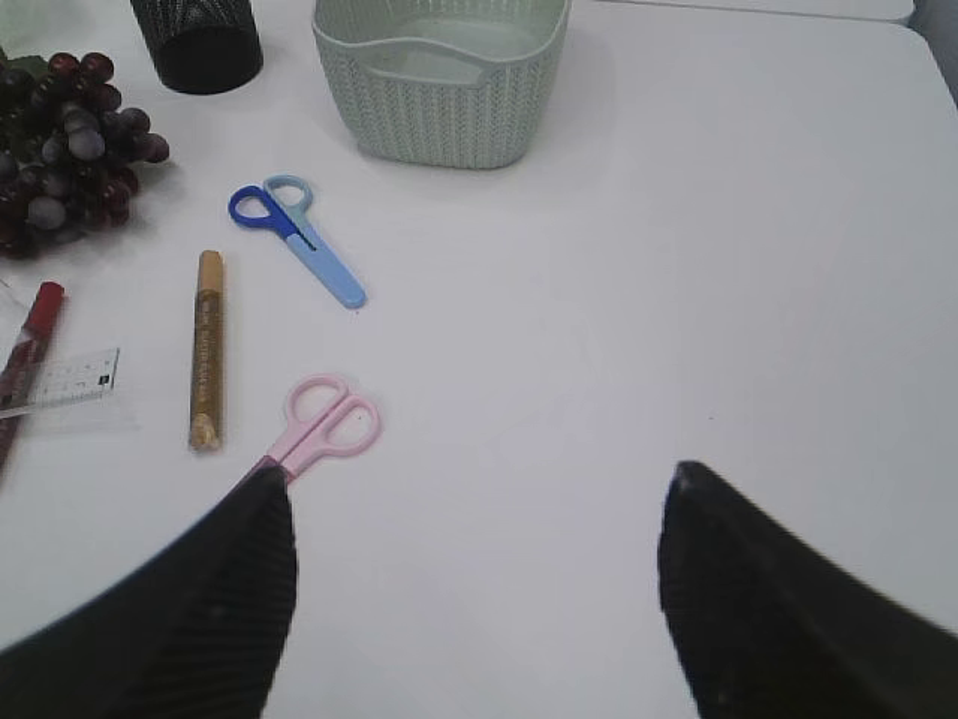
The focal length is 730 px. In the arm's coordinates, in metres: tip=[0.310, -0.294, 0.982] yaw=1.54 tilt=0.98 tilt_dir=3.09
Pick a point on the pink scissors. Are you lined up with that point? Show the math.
Pink scissors: pixel (322, 424)
Going straight down, the gripper lands at: (452, 673)
Offset right in the picture ≈ -0.067 m
Offset up in the picture ≈ 0.117 m
Picture right, in the arm's axes = (cos(yaw), sin(yaw)) = (cos(1.54), sin(1.54)) = (0.031, 1.000)
Picture up, in the arm's axes = (-sin(yaw), cos(yaw)) = (-1.000, 0.031)
Move = offset right × picture right + offset up × picture up = -0.067 × (0.031, 1.000) + 0.117 × (-1.000, 0.031) = (-0.119, -0.063) m
New position = tip + move = (0.310, -0.294) + (-0.119, -0.063) = (0.191, -0.357) m
Distance to move = √((-0.119)² + (-0.063)²) = 0.135 m
Lined up (within 0.02 m)? 0.135 ≥ 0.02, so no
